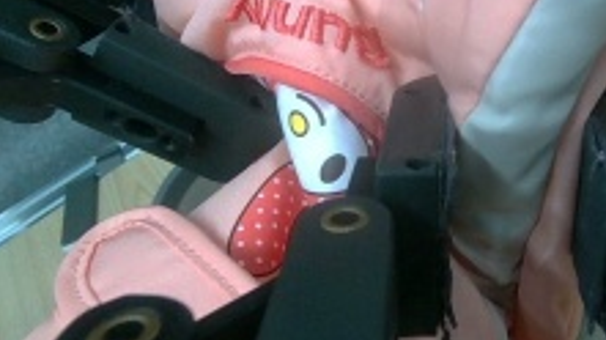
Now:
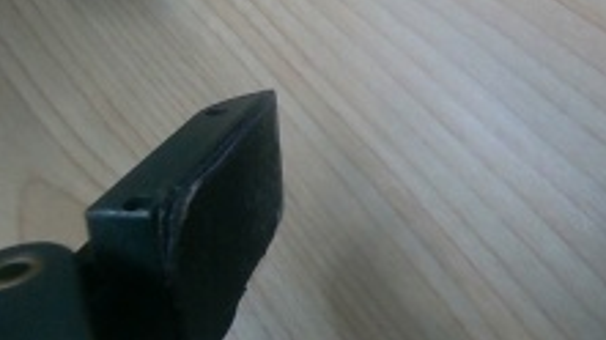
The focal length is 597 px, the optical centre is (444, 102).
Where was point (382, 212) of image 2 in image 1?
out of view
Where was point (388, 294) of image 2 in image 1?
out of view
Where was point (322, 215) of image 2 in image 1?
out of view
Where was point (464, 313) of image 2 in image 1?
out of view
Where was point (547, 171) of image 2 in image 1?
out of view
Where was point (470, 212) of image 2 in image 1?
out of view
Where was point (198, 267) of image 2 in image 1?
on the gripper
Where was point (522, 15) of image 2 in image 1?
out of view
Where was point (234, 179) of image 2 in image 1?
on the gripper
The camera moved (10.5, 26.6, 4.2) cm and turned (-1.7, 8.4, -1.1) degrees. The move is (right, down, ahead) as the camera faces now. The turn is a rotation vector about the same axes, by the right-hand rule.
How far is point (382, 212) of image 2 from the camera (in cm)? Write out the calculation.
In image 1: out of view, so can't triangulate
Depth ≈ 11.9 cm
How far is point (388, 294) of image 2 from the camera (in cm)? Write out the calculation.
In image 1: out of view, so can't triangulate
Depth ≈ 11.0 cm
